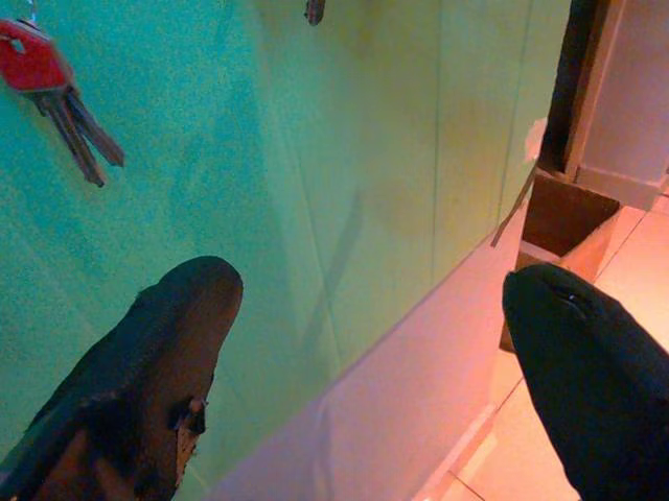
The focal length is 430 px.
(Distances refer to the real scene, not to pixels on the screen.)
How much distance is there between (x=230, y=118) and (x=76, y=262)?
8.1 centimetres

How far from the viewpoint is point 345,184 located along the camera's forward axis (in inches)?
9.66

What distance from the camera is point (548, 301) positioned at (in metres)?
0.082

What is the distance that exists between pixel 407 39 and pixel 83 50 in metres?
0.172

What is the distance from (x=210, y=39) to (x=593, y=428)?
16.7cm

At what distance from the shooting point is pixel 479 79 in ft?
1.045

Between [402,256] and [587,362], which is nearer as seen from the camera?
[587,362]

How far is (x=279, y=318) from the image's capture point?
0.817ft

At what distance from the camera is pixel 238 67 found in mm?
171

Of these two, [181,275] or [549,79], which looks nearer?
[181,275]

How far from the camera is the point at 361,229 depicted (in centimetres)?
27.3

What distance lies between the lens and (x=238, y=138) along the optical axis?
0.184 meters

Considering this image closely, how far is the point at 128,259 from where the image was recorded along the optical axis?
0.168 meters

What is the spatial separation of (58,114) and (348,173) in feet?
0.479

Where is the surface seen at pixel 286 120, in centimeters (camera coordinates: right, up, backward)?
(-2.4, 6.0, -19.7)

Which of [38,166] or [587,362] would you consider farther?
[38,166]

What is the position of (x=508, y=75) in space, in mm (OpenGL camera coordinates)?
(141, 144, -352)

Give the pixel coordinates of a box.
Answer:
(559, 209)
